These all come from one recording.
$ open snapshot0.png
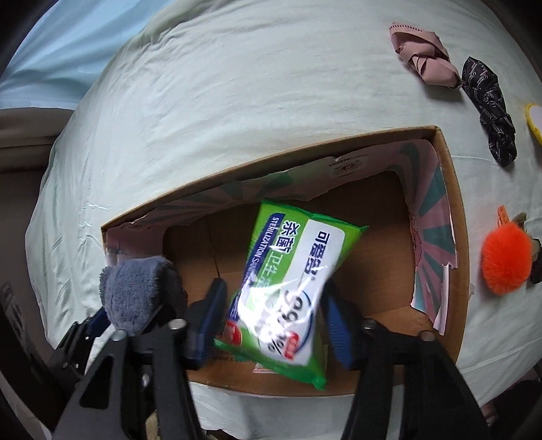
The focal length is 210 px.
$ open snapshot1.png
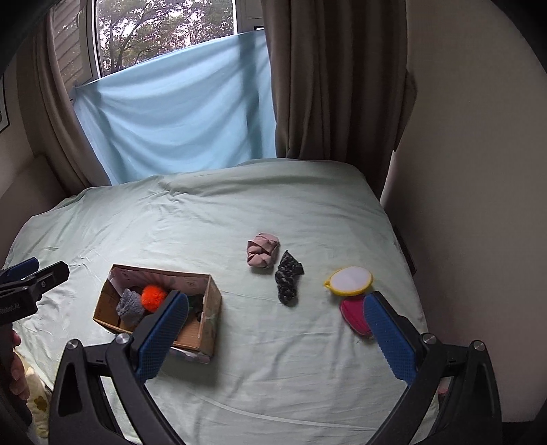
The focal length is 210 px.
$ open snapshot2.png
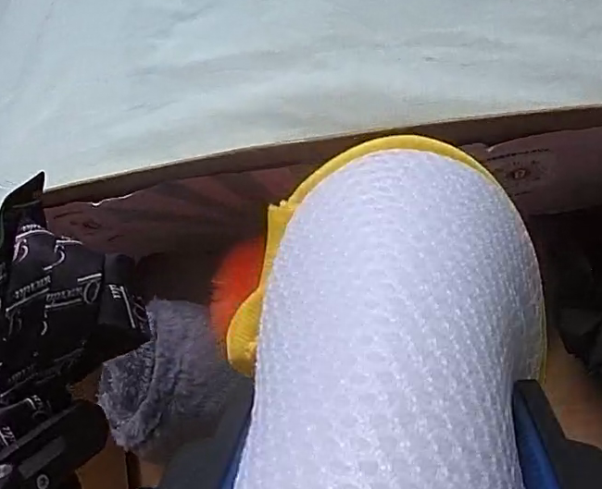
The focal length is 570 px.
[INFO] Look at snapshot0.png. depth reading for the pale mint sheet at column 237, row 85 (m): 0.21
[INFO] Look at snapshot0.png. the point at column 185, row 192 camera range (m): 0.13
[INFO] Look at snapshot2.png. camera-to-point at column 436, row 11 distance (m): 0.30
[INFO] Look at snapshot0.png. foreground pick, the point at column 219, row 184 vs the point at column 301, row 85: point at column 219, row 184
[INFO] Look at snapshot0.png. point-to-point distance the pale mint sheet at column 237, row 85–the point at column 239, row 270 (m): 0.22
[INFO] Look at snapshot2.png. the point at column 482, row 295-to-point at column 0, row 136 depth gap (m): 0.37
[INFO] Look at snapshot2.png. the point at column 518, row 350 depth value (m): 0.10
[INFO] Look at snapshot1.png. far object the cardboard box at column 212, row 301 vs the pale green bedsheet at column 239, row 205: pale green bedsheet
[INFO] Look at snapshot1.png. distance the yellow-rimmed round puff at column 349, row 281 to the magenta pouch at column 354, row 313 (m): 0.08
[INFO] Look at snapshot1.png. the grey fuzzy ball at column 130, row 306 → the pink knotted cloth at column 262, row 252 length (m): 0.37
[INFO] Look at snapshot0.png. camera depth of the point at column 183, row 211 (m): 0.18
